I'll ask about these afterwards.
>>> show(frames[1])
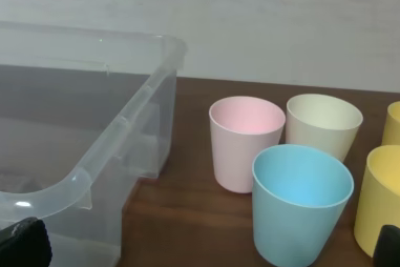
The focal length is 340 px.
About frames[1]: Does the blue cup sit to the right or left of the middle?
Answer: Right.
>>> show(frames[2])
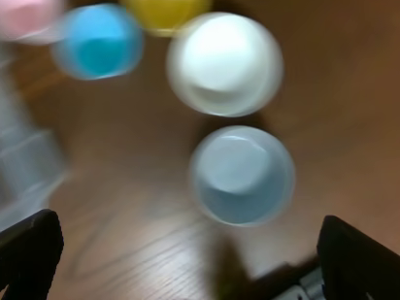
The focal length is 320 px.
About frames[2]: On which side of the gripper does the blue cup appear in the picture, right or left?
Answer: Left.
